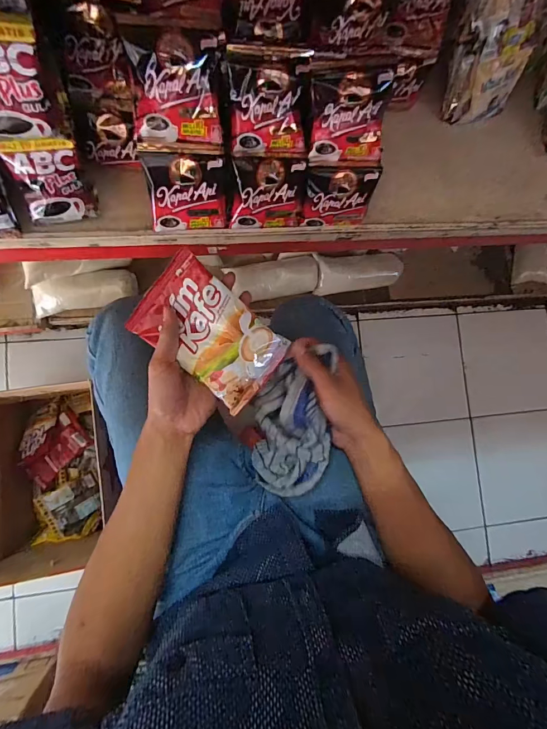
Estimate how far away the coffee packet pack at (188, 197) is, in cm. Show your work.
Opposite edges: (148, 190), (225, 190)
True size ≈ 9.1 cm
Size in the image = 225 − 148 = 77 px
Focal length ≈ 360 px
Distance from the camera = focal length × true size / size in the image = 360 × 9.1 / 77 = 42.5 cm
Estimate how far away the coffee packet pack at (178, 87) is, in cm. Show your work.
Opposite edges: (170, 29), (170, 145)
True size ≈ 11.5 cm
Size in the image = 145 − 29 = 116 px
Distance from the camera = focal length × true size / size in the image = 360 × 11.5 / 116 = 35.7 cm
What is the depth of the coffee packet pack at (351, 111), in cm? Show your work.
Opposite edges: (351, 71), (351, 164)
True size ≈ 10.3 cm
Size in the image = 164 − 71 = 93 px
Distance from the camera = focal length × true size / size in the image = 360 × 10.3 / 93 = 39.9 cm
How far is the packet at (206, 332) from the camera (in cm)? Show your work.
Opposite edges: (153, 285), (267, 379)
True size ≈ 16.1 cm
Size in the image = √((267 − 153)² + (379 − 285)²) = 148 px
Distance from the camera = focal length × true size / size in the image = 360 × 16.1 / 148 = 39.2 cm
